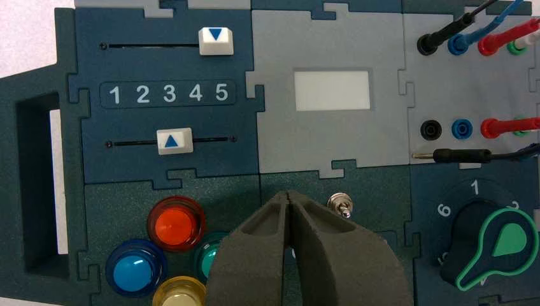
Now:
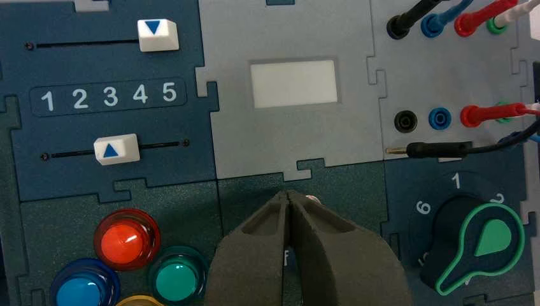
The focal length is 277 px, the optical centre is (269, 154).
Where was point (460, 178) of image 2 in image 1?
[479, 184]
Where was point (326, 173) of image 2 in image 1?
[357, 173]
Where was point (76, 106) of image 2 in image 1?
[139, 100]
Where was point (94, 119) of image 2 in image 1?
[154, 113]
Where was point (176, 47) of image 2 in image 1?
[231, 52]
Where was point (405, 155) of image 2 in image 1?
[431, 160]
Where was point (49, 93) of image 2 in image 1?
[116, 88]
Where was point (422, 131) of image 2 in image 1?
[445, 140]
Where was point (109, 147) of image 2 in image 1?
[171, 138]
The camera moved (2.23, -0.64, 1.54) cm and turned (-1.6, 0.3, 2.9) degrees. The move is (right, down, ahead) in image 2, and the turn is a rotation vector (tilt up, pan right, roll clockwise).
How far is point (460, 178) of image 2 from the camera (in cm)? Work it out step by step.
In image 1: (479, 184)
Lens distortion: small
With the camera's turn undone = (479, 184) rotated by (1.6, -0.3, -2.9) degrees = (477, 166)
Disparity in x = 477 - 460 = 17 px
Pixels from centre = 477 - 269 = 208 px
Depth = (focal length * move right - pixels from centre * move ahead) / disparity = (277 * 2.23 - 208 * 1.54) / 17 = (617.71 - 320.32) / 17 = 297.39 / 17 = 17.5 cm
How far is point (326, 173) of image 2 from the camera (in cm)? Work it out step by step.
In image 1: (357, 173)
Lens distortion: small
With the camera's turn undone = (357, 173) rotated by (1.6, -0.3, -2.9) degrees = (356, 161)
Disparity in x = 356 - 326 = 30 px
Pixels from centre = 356 - 269 = 87 px
Depth = (focal length * move right - pixels from centre * move ahead) / disparity = (277 * 2.23 - 87 * 1.54) / 30 = (617.71 - 133.98) / 30 = 483.73 / 30 = 16.1 cm
